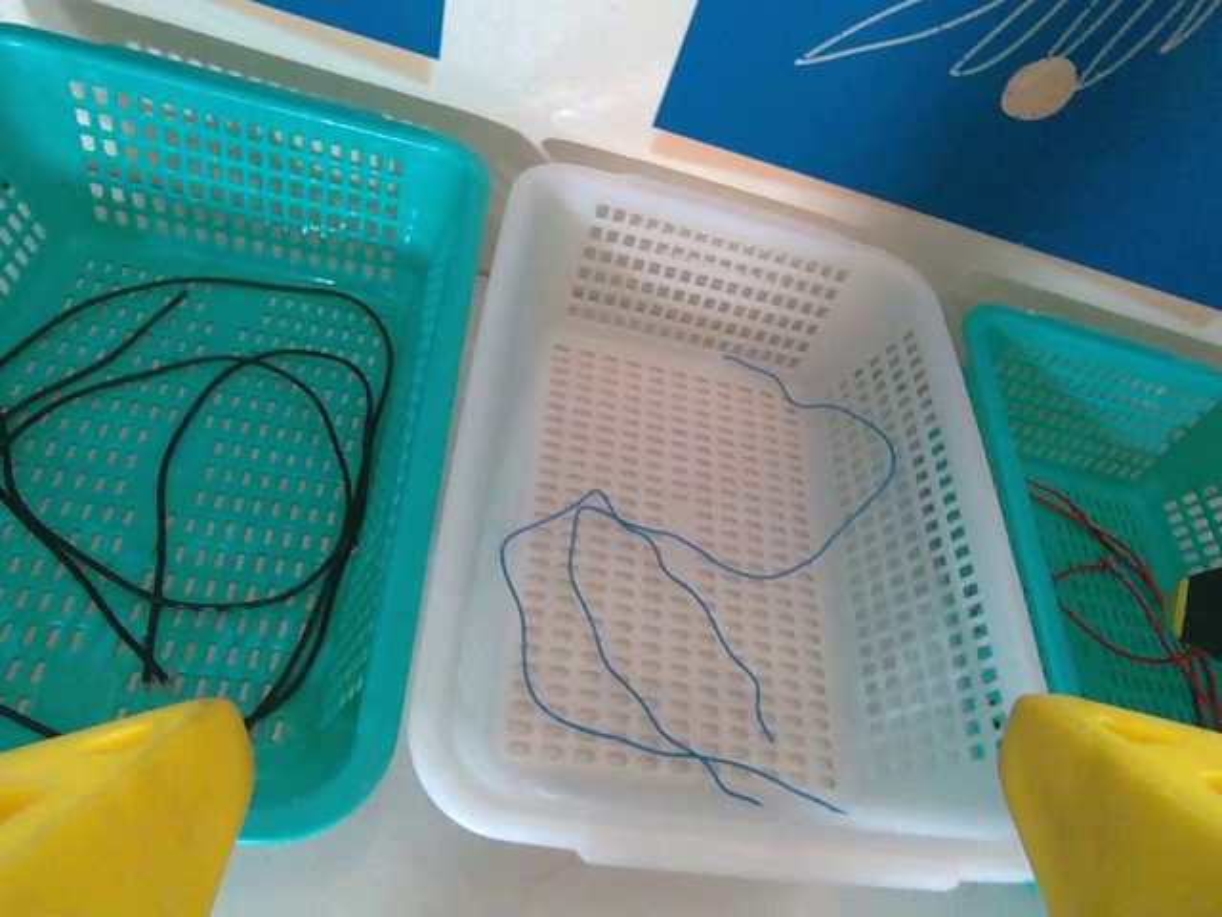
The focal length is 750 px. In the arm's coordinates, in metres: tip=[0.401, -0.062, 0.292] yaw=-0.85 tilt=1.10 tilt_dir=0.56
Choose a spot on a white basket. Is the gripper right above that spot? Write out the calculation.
White basket: at (892, 658)
Where the gripper would land: (427, 914)
Offset right in the picture ≈ 0.216 m
Offset up in the picture ≈ 0.116 m
Picture right, in the arm's axes = (cos(yaw), sin(yaw)) = (cos(-0.85), sin(-0.85)) = (0.660, -0.751)
Picture up, in the arm's axes = (-sin(yaw), cos(yaw)) = (0.751, 0.660)
Move = offset right · picture right + offset up · picture up = 0.216 · (0.660, -0.751) + 0.116 · (0.751, 0.660) = (0.230, -0.086) m
New position = tip + move = (0.401, -0.062) + (0.230, -0.086) = (0.631, -0.148) m
Distance to move = √(0.230² + (-0.086)²) = 0.246 m
Lined up (within 0.02 m)? 0.246 ≥ 0.02, so no
